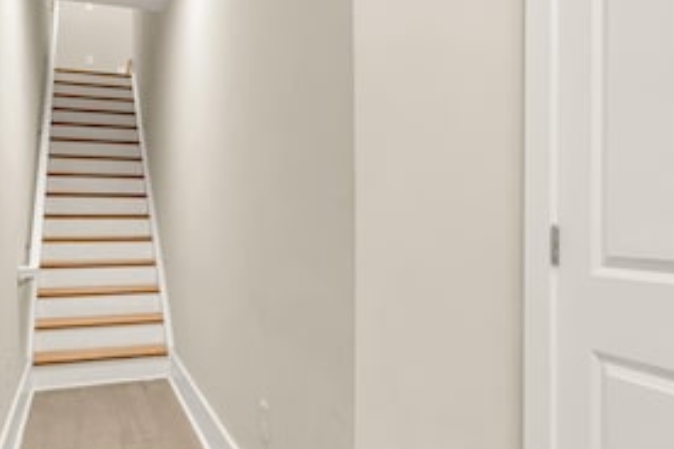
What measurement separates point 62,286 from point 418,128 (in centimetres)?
347

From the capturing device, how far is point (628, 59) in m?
1.19

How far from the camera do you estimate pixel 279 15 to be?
177cm

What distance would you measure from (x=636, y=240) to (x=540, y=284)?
0.84 feet

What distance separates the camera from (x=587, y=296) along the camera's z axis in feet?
4.23

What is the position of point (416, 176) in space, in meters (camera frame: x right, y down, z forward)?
(0.18, -0.11, 1.34)

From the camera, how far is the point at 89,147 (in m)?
5.47

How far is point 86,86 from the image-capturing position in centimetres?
646

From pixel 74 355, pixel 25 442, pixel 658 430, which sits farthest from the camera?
pixel 74 355

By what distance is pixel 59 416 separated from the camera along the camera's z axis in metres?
3.04

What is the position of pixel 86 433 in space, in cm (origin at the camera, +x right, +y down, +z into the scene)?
(-120, 99, 281)

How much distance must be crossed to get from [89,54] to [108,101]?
1.98 metres

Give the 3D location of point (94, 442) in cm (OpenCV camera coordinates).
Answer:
(-111, 100, 269)

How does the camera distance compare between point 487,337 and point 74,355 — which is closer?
point 487,337

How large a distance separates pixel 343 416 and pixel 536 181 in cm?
71

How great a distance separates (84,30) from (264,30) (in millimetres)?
6918

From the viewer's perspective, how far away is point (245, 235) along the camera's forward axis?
7.18 feet

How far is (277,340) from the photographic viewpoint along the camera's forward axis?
182 centimetres

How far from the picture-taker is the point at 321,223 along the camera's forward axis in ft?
4.86

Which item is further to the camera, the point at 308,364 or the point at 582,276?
the point at 308,364

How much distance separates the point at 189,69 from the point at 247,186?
4.83ft

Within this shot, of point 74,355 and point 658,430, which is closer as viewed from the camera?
point 658,430

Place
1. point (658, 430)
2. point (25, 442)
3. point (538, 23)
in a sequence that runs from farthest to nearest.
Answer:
point (25, 442)
point (538, 23)
point (658, 430)
